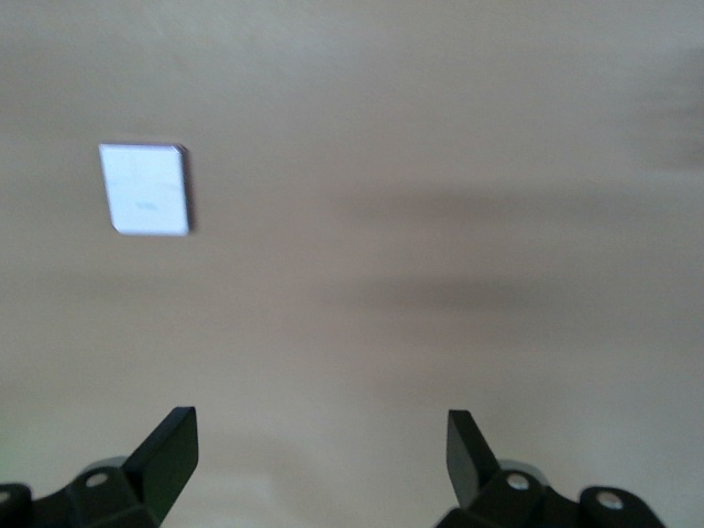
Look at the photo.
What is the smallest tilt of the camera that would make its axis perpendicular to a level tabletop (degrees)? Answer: 21
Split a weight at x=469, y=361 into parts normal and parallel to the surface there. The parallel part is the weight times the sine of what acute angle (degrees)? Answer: 0
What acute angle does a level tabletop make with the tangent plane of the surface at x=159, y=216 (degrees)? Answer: 4
